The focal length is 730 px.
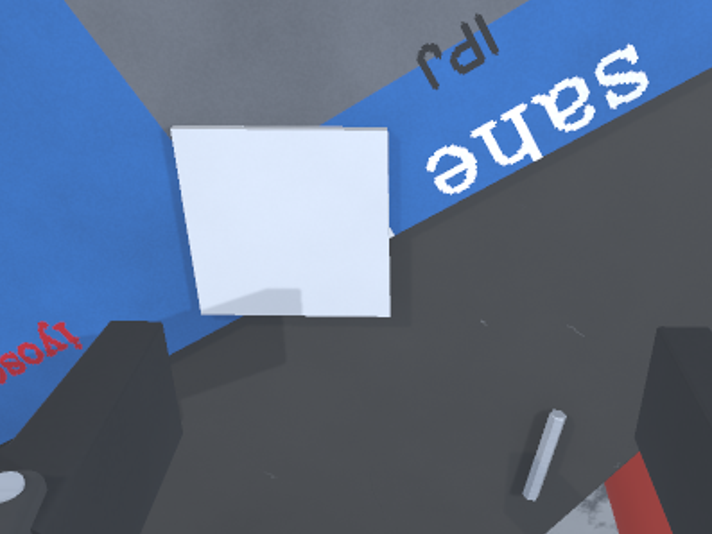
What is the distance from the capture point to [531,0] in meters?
0.159

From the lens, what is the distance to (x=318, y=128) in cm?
17.5

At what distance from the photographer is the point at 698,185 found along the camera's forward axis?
176 mm

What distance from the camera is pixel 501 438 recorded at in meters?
0.218

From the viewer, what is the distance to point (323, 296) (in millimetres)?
194

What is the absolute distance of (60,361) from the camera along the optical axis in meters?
0.215

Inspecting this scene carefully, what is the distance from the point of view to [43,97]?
0.589 ft
